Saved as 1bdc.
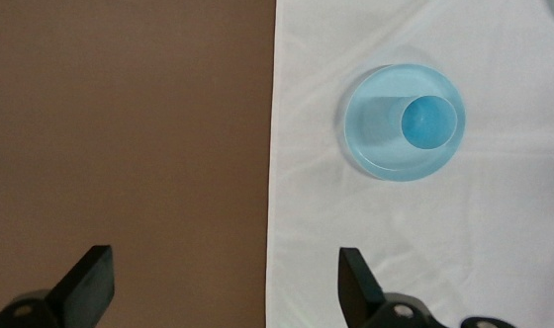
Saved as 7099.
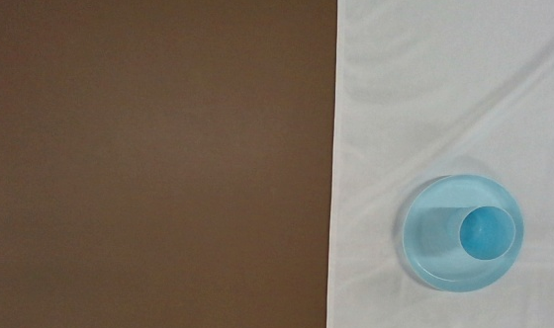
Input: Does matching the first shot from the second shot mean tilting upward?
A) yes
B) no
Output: B) no
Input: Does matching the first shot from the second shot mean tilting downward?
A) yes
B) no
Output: A) yes
